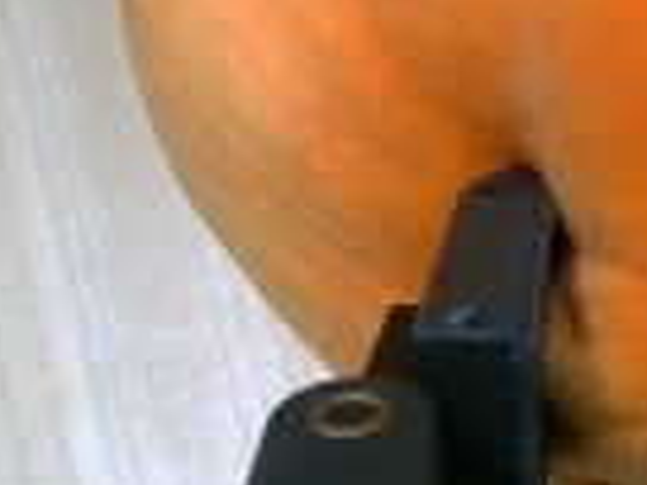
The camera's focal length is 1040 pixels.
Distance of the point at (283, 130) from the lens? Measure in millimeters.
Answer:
The point at (283, 130) is at a depth of 95 mm.
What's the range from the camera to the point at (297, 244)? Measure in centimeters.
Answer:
Seen from the camera, the point at (297, 244) lies at a depth of 10.2 cm.
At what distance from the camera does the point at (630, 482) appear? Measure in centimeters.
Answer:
The point at (630, 482) has a depth from the camera of 8.2 cm.
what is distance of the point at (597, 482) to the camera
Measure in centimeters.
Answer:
The camera is separated from the point at (597, 482) by 8.6 cm.
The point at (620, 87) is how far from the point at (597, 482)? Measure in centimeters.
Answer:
Going straight from the point at (597, 482) to the point at (620, 87) covers 3.3 cm.
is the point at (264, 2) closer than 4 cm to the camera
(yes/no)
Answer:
No.
